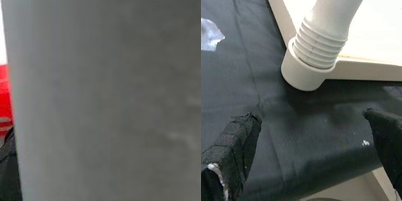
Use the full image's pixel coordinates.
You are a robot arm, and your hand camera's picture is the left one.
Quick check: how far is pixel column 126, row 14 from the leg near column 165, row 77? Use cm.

1.0cm.

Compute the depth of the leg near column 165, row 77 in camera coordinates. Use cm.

4.5cm.

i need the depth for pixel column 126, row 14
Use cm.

4.1cm.

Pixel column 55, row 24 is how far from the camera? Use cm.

4.5cm.

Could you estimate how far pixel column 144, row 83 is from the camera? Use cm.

4.5cm.

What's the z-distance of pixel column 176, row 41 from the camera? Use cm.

4.2cm.

